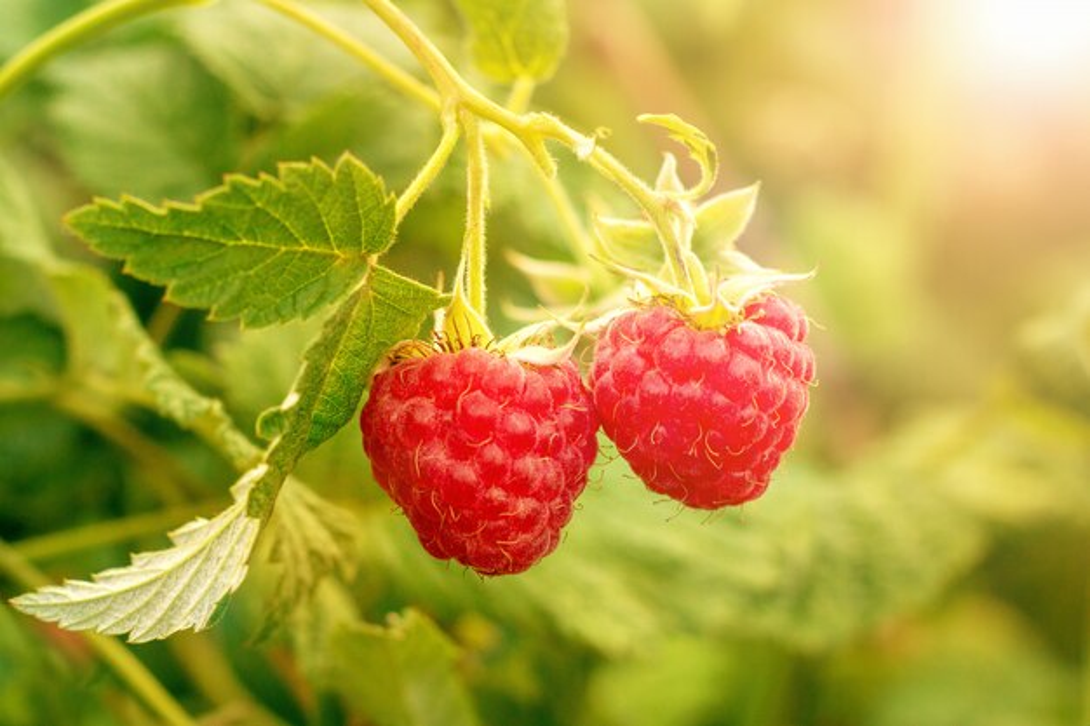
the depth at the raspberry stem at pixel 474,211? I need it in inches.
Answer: Estimated at 7.4in.
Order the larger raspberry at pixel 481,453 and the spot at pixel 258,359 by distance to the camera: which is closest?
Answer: The larger raspberry at pixel 481,453 is in front.
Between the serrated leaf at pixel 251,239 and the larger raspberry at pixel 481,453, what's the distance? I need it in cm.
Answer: Just about 2.8cm.
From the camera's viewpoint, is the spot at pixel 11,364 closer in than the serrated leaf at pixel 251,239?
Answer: no
